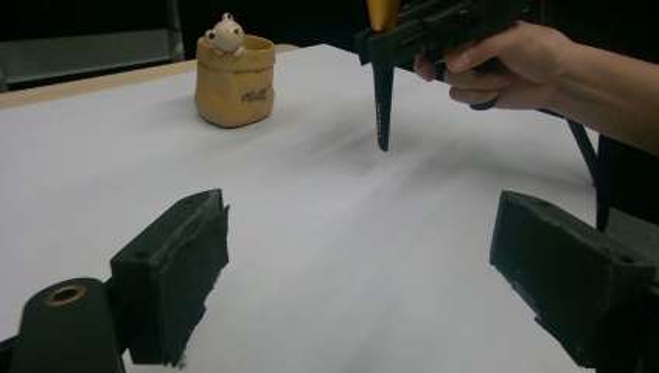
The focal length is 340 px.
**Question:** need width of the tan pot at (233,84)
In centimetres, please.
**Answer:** 7.3 centimetres.

